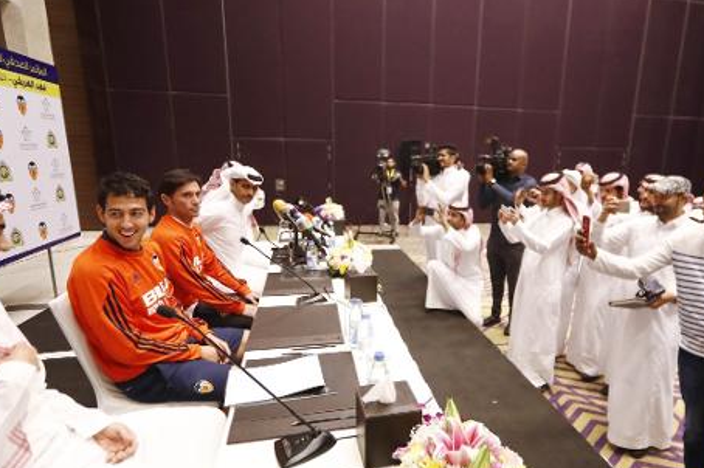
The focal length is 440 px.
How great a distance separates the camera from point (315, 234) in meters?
3.50

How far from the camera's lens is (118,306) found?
2.00 meters

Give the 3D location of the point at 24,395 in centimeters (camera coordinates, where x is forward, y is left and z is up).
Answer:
(121, 86, -43)

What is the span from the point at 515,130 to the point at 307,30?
4587mm

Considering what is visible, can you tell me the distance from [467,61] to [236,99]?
4564 millimetres

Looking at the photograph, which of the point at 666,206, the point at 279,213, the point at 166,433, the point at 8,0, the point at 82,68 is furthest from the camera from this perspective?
the point at 82,68

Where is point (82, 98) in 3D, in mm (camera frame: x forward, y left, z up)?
(8436, 4714, 2367)

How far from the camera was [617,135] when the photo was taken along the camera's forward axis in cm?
944

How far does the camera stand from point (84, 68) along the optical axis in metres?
8.28

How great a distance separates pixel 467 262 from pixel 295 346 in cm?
162

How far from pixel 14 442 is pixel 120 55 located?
8.26m

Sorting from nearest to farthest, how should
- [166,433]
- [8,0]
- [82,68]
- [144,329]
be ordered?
[166,433] → [144,329] → [8,0] → [82,68]

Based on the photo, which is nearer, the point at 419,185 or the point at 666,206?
the point at 666,206

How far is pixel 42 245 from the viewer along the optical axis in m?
4.81

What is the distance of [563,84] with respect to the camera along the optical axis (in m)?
9.20

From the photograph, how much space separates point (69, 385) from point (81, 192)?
6258 mm

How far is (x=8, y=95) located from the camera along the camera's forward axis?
14.7 feet

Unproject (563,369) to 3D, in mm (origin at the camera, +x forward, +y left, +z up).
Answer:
(3628, -1846, -1181)

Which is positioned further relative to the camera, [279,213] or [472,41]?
[472,41]

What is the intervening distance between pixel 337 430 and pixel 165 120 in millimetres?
8136

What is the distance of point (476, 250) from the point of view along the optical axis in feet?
10.7

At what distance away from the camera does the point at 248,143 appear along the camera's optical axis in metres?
8.64

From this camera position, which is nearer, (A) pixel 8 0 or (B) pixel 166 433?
(B) pixel 166 433
